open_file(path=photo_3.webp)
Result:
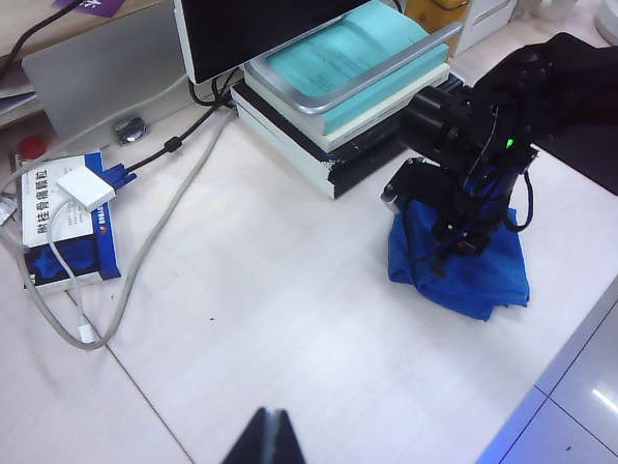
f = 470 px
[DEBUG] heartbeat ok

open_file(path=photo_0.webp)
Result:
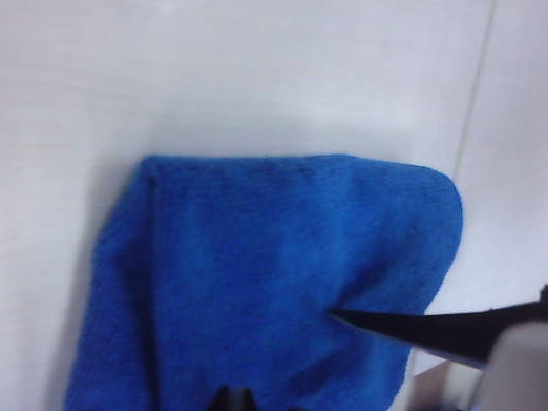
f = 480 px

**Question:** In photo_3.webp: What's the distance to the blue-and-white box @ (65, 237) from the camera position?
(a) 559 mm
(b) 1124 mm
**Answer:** a

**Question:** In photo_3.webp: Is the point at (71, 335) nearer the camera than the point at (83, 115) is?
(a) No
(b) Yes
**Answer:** b

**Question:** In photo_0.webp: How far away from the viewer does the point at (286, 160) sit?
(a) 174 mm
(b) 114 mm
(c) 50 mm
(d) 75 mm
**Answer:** a

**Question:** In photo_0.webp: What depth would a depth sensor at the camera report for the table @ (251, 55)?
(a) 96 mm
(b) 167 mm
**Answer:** b

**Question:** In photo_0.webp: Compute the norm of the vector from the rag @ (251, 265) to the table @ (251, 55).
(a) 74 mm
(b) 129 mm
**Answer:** a

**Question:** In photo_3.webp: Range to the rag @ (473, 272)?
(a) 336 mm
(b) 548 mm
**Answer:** b

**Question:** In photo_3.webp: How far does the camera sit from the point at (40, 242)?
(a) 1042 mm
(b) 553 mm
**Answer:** b

